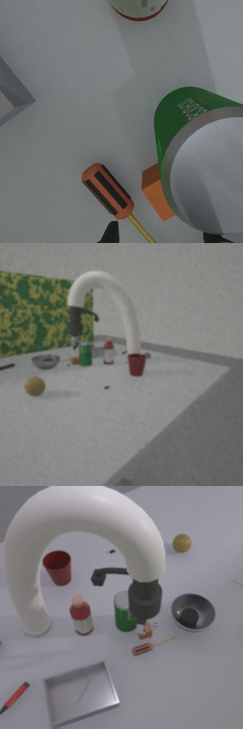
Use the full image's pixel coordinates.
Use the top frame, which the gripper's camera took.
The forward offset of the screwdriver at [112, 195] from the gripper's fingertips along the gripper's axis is 57 millimeters.
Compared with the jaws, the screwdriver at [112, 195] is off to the left.
